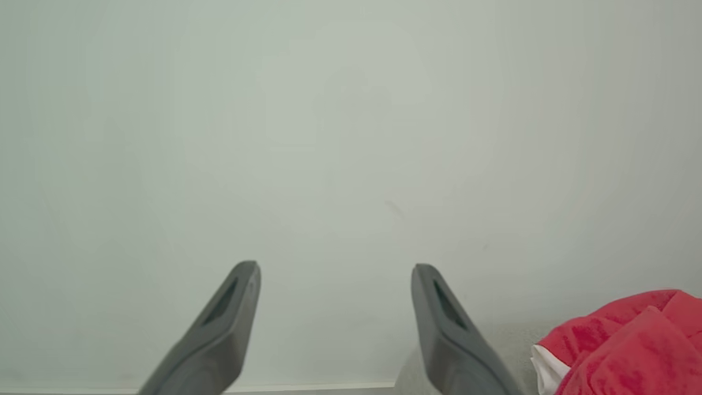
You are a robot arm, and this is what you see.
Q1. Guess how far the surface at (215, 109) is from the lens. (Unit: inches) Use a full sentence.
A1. Looking through the camera, the surface at (215, 109) is about 24.3 inches away.

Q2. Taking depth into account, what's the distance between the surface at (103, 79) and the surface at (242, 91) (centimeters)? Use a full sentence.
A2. The actual distance between the surface at (103, 79) and the surface at (242, 91) is close to 21.9 centimeters.

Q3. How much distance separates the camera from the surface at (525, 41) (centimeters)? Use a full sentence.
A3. Looking through the camera, the surface at (525, 41) is about 58.9 centimeters away.

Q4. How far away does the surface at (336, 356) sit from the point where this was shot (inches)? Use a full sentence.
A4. Relative to the camera, the surface at (336, 356) sits at a depth of 28.1 inches.

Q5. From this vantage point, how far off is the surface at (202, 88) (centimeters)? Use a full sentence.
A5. Relative to the camera, the surface at (202, 88) sits at a depth of 61.1 centimeters.

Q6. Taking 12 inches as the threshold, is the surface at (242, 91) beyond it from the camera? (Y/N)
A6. Y

